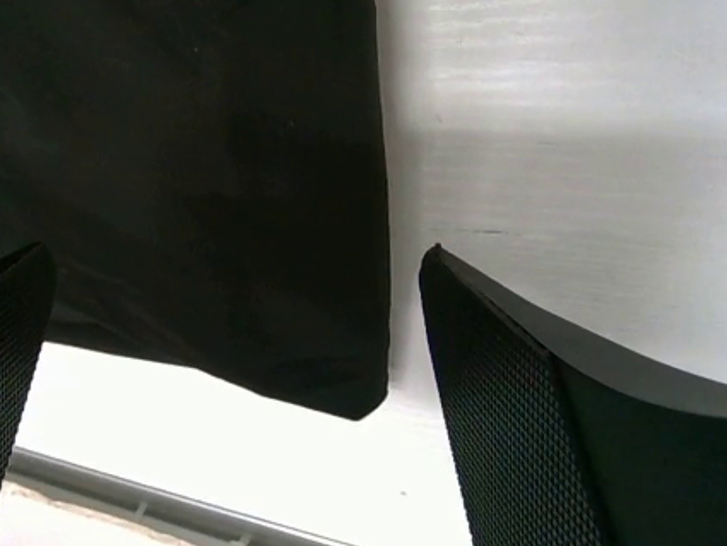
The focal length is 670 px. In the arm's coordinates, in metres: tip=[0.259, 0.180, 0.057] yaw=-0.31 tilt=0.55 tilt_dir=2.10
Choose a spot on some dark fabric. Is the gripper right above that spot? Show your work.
Dark fabric: at (48, 0)
Where the gripper would land: (300, 178)
Error right in the image ≈ -0.071 m
Error up in the image ≈ 0.041 m
Image right, in the arm's axes = (cos(yaw), sin(yaw)) = (cos(-0.31), sin(-0.31)) = (0.952, -0.305)
Image up, in the arm's axes = (-sin(yaw), cos(yaw)) = (0.305, 0.952)
Move = error right × image right + error up × image up = -0.071 × (0.952, -0.305) + 0.041 × (0.305, 0.952) = (-0.055, 0.061) m
Target = tip + move = (0.259, 0.180) + (-0.055, 0.061) = (0.204, 0.241) m
Distance to move = √((-0.055)² + 0.061²) = 0.082 m
Lined up (within 0.02 m)? 0.082 ≥ 0.02, so no
